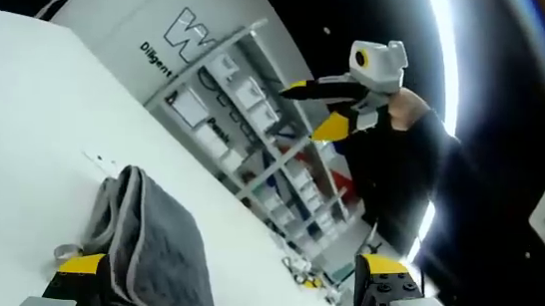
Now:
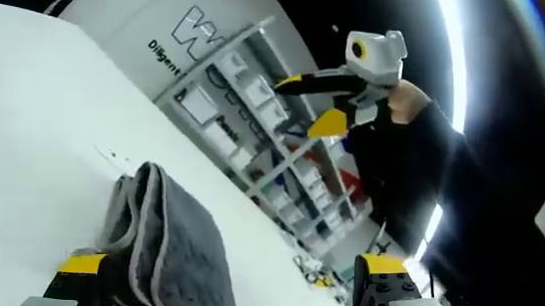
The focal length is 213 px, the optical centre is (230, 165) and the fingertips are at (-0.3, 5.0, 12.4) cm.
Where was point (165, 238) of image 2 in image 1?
[141, 237]
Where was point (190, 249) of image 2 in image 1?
[165, 247]
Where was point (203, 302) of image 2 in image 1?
[176, 297]
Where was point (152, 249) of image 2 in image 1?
[128, 246]
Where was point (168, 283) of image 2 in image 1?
[142, 278]
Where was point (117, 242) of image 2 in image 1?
[95, 240]
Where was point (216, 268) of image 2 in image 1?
[191, 266]
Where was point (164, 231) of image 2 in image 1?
[140, 230]
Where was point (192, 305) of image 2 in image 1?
[165, 300]
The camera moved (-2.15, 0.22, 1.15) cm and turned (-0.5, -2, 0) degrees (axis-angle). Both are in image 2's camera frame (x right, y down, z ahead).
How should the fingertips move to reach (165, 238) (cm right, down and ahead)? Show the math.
In image 1: (141, 237)
Lens distortion: too large to triangulate
Estimated depth: about 17.7 cm
Right of the camera: about -5.8 cm
Down from the camera: about 6.6 cm
From the fingertips = (right, down, depth) - fingertips = (-5.8, 6.6, 17.7) - (-0.3, 5.0, 12.4) = (-5.5, 1.6, 5.3) cm
Is that point where the fingertips would close? no
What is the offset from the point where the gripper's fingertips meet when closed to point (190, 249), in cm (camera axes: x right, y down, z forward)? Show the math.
In image 1: (165, 247)
Lens distortion: too large to triangulate
Estimated depth: about 20.4 cm
Right of the camera: about -4.1 cm
Down from the camera: about 8.7 cm
From the fingertips = (right, down, depth) - fingertips = (-4.1, 8.7, 20.4) - (-0.3, 5.0, 12.4) = (-3.8, 3.7, 8.0) cm
Is that point where the fingertips would close? no
